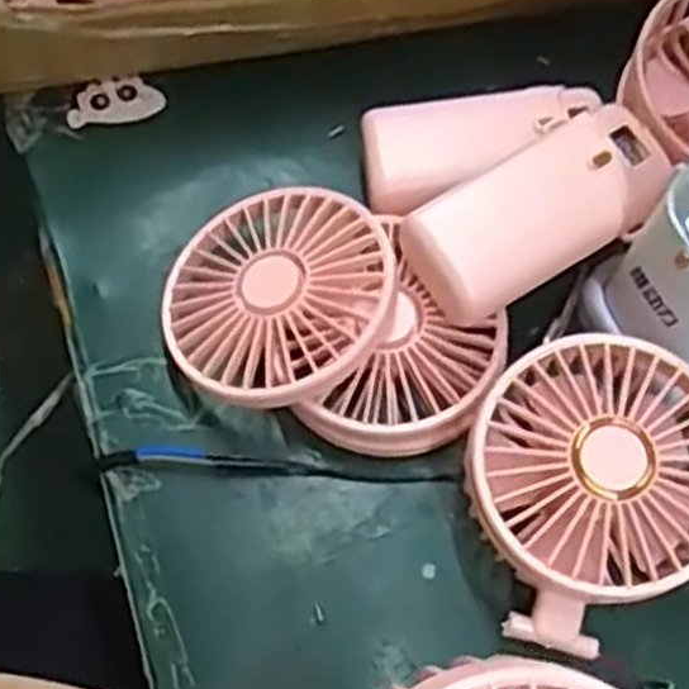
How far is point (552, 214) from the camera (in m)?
0.336
